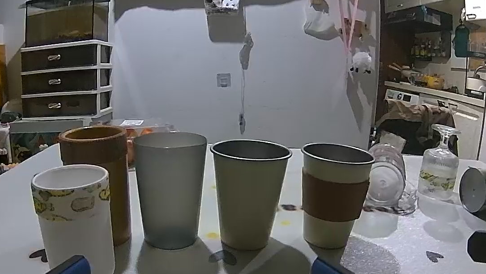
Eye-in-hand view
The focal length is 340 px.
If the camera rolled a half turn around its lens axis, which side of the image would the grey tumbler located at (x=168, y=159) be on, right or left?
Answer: right
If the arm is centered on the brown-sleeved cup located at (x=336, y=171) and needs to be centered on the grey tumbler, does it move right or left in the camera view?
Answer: left
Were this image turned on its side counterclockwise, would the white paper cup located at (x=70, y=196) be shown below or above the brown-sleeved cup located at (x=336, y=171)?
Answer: below
